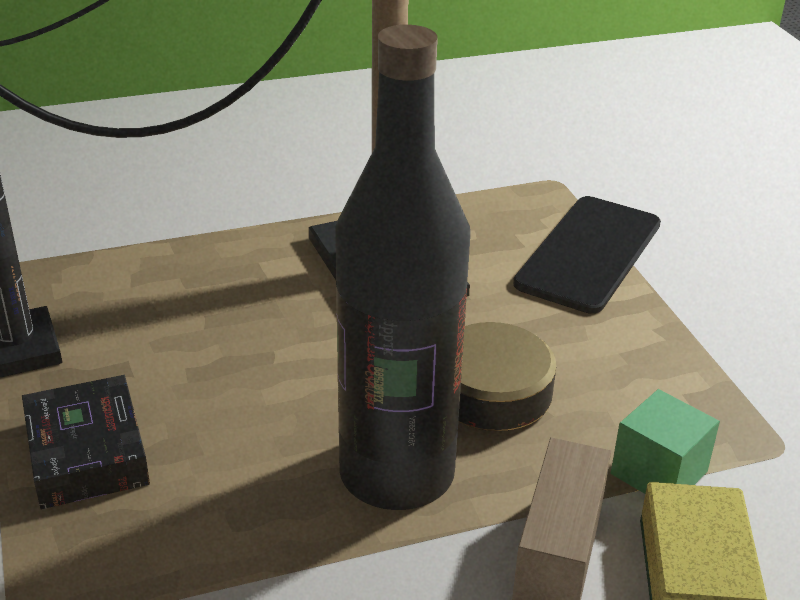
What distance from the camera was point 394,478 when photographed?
71.5 centimetres

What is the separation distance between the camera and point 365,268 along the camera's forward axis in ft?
2.063

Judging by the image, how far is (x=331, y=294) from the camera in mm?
916

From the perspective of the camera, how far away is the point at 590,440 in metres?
0.786

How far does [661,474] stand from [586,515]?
90 millimetres

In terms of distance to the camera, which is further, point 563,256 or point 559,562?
point 563,256

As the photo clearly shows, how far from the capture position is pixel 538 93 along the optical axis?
1210 millimetres

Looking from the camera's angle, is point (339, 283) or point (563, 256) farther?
point (563, 256)

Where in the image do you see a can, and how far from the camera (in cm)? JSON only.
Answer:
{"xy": [504, 377], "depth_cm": 78.4}

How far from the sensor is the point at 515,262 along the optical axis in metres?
0.957

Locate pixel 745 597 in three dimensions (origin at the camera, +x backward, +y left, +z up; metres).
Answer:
(-0.638, -0.190, -0.163)

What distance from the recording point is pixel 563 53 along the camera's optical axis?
1292 millimetres

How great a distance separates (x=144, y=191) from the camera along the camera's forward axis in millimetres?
1037

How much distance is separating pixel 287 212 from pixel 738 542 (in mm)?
501

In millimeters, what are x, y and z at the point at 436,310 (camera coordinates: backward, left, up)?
(-645, -20, -6)

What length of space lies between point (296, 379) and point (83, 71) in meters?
0.495

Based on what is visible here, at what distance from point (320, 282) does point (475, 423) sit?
0.208 m

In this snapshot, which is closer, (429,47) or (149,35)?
(429,47)
